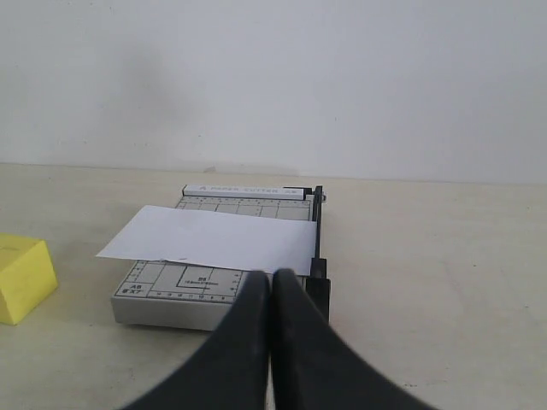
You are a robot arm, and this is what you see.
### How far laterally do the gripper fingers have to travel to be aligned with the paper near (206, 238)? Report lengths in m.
left 0.070 meters

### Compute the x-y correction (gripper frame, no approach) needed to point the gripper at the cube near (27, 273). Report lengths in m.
left 0.239 meters / down 0.156 meters

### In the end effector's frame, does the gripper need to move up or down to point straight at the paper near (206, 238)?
down

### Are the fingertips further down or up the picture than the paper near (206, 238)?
down

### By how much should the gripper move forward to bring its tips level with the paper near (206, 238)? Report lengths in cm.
32.5 centimeters

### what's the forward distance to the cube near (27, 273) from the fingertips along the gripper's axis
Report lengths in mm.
266 millimeters

